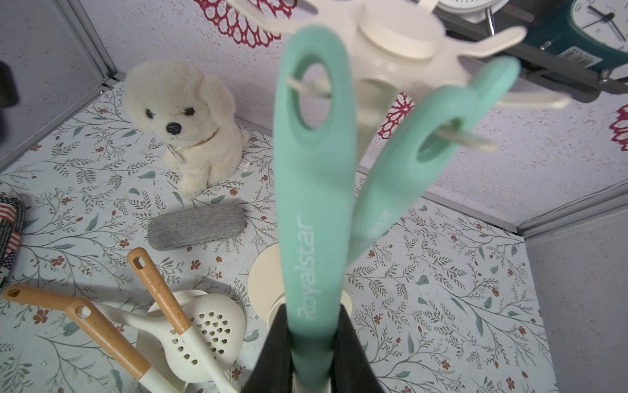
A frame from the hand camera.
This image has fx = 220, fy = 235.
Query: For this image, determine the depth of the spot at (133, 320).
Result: Looks like 12.0 in.
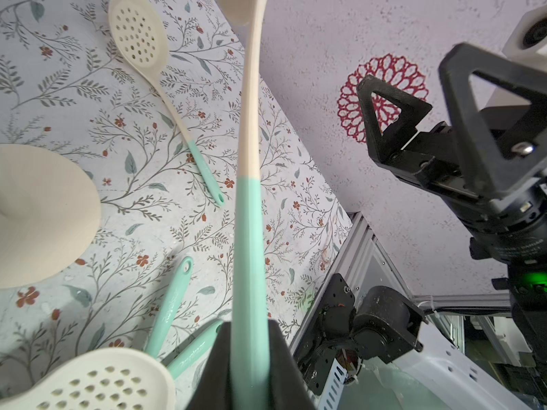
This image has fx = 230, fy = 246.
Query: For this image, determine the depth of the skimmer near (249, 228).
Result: Looks like 3.0 in.
